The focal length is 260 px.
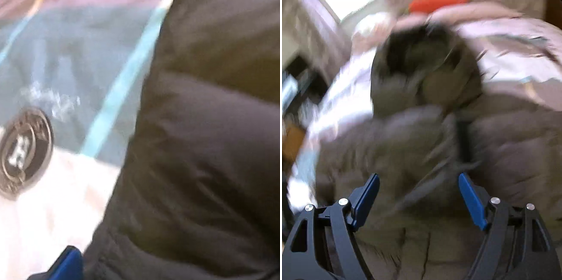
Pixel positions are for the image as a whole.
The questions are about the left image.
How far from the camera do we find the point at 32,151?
21.9 centimetres

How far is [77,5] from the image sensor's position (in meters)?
0.28

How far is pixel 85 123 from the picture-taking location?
21.2 cm

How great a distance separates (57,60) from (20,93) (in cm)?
5.1

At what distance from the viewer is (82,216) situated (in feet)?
0.60

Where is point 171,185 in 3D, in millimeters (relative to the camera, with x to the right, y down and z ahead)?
(13, 19, 108)

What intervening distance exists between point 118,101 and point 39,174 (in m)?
0.09

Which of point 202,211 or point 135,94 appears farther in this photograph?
point 135,94

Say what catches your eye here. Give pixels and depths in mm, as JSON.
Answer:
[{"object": "round dark emblem", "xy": [21, 158], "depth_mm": 220}]

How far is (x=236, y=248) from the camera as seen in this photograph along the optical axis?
0.307ft

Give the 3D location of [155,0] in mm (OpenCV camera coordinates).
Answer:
(10, -144, 243)

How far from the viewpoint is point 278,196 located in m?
0.09

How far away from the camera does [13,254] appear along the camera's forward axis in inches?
7.36

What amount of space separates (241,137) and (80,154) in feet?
0.45

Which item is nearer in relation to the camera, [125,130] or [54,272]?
[54,272]

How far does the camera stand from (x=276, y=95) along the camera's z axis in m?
0.11

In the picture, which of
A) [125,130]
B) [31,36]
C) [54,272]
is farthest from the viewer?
[31,36]

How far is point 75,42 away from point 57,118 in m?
0.09
